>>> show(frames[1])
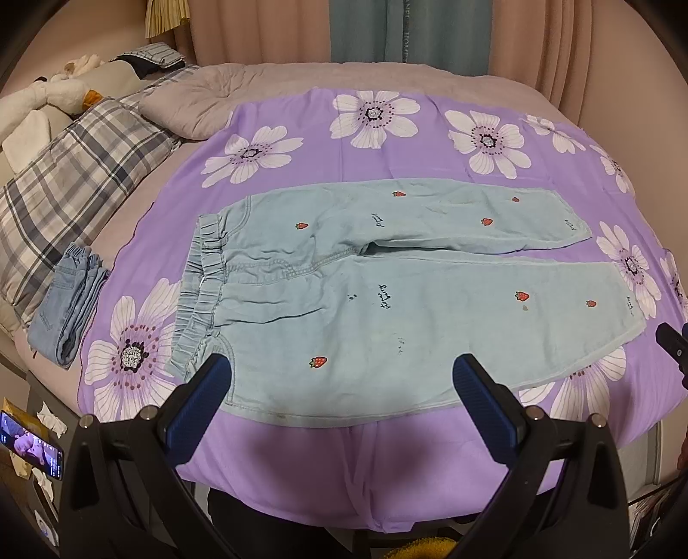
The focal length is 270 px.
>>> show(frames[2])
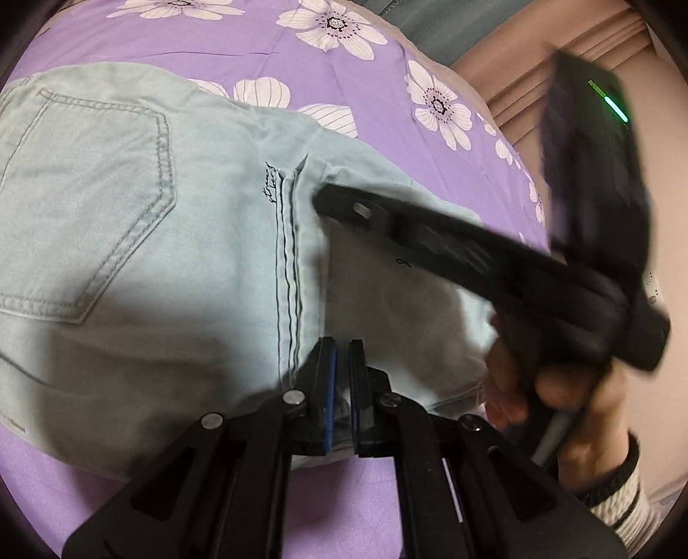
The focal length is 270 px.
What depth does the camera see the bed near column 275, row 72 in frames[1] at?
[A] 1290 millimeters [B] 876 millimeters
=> B
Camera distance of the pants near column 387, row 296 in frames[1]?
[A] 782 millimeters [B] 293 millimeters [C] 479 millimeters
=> B
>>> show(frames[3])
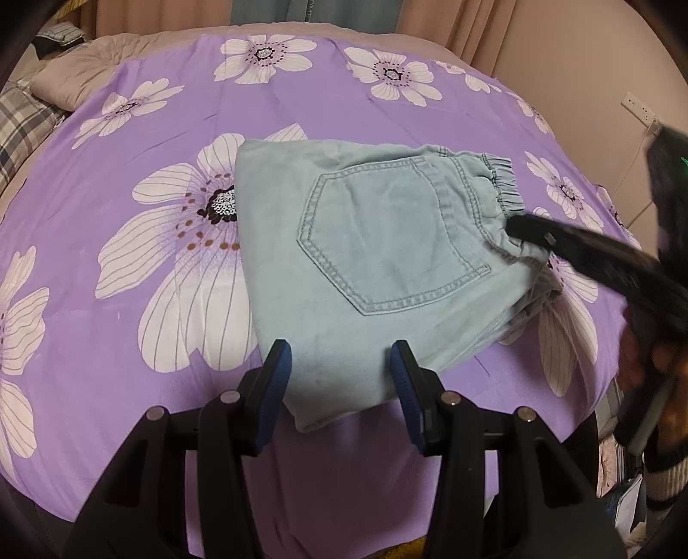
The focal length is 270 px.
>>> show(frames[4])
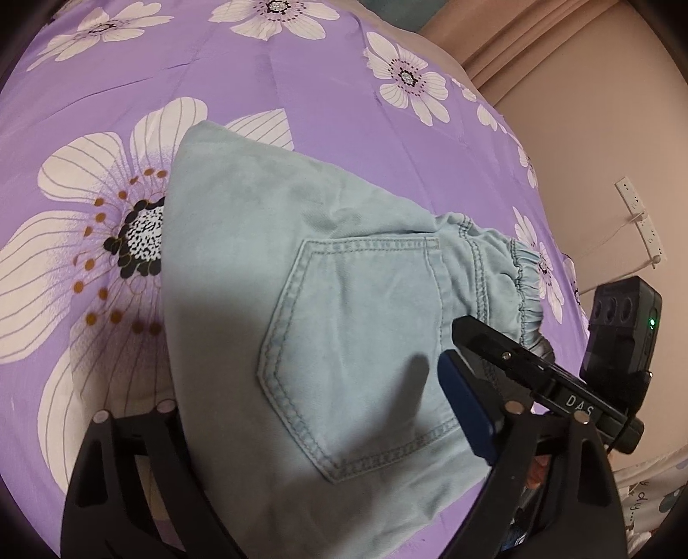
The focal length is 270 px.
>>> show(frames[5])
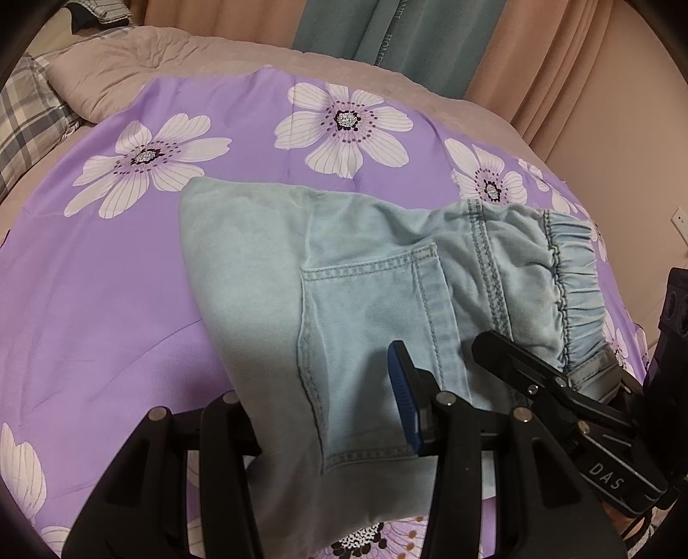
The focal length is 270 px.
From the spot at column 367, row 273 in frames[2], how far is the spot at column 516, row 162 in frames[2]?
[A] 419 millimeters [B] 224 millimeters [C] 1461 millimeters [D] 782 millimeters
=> D
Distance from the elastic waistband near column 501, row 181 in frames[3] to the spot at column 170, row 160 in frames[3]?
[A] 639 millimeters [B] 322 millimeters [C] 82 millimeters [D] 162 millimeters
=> B
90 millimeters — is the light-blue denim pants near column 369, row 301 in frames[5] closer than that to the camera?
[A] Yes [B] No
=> B
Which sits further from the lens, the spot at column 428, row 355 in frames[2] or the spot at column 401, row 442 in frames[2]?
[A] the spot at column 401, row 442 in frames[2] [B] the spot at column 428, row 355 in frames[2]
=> B
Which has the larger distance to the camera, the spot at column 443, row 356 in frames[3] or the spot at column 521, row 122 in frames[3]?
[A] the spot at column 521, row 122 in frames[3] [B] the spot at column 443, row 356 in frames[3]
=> A
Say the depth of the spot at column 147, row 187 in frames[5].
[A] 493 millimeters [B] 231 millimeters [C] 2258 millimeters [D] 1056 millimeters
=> B
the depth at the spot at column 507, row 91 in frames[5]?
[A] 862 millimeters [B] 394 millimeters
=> A
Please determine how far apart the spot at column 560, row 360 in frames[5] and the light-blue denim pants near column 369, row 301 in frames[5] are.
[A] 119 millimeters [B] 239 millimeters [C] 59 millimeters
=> A
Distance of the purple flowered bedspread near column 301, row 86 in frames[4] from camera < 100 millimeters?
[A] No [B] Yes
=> A
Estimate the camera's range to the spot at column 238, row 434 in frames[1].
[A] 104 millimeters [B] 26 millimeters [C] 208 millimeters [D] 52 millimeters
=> C
